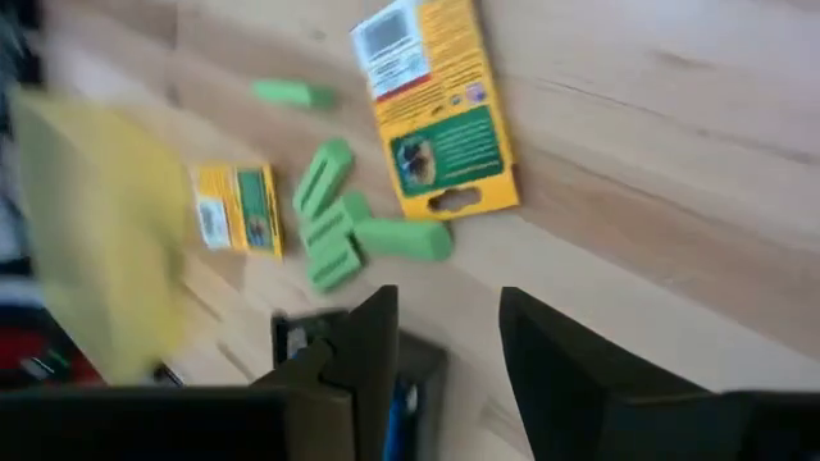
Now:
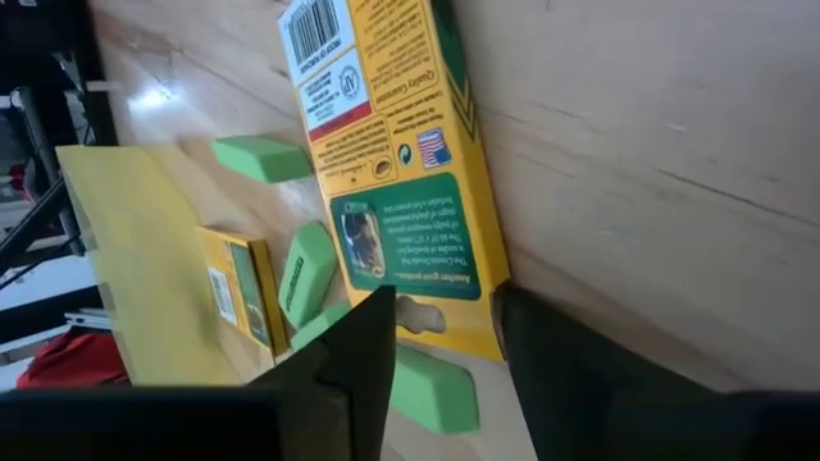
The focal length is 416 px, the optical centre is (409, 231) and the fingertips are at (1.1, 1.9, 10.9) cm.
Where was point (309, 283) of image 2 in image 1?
[329, 180]
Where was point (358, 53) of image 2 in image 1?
[422, 46]
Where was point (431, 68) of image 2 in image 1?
[475, 51]
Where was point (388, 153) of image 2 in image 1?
[443, 101]
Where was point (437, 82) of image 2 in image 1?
[479, 58]
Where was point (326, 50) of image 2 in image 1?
[396, 46]
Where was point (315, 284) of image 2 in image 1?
[335, 179]
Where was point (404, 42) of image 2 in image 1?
[457, 39]
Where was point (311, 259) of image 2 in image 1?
[335, 160]
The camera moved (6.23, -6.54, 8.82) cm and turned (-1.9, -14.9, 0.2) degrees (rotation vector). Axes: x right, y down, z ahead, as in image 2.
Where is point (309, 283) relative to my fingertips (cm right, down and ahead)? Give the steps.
In image 1: (329, 180)
Lens distortion: small
Corrected for the turn = (329, 180) rotated by (1.9, 14.9, -0.2) degrees = (438, 167)
Shift in x = 438 - 309 = 129 px
Pixels from centre = 438 - 409 = 29 px
Depth = (focal length * move right - pixels from centre * move ahead) / shift = (416 * 6.23 - 29 * 8.82) / 129 = (2591.68 - 255.78) / 129 = 2335.9 / 129 = 18.1 cm
Right of the camera = (x - centre x) * depth / focal length = (309 - 409) * 18.1 / 416 = -4.4 cm
Down from the camera = (y - centre y) * depth / focal length = (283 - 231) * 18.1 / 416 = 2.3 cm
Offset = (right, down, depth) - fingertips = (-4.4, 2.3, 18.1) - (1.1, 1.9, 10.9) = (-5.5, 0.4, 7.2) cm
Would the fingertips close on that exact spot? no
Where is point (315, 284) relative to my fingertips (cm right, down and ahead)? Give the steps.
In image 1: (335, 179)
Lens distortion: small
Corrected for the turn = (335, 179) rotated by (1.9, 14.9, -0.2) degrees = (444, 166)
Shift in x = 444 - 315 = 129 px
Pixels from centre = 444 - 409 = 35 px
Depth = (focal length * move right - pixels from centre * move ahead) / shift = (416 * 6.23 - 35 * 8.82) / 129 = (2591.68 - 308.7) / 129 = 2282.98 / 129 = 17.7 cm
Right of the camera = (x - centre x) * depth / focal length = (315 - 409) * 17.7 / 416 = -4.0 cm
Down from the camera = (y - centre y) * depth / focal length = (284 - 231) * 17.7 / 416 = 2.3 cm
Offset = (right, down, depth) - fingertips = (-4.0, 2.3, 17.7) - (1.1, 1.9, 10.9) = (-5.1, 0.4, 6.8) cm
Would the fingertips close on that exact spot? no
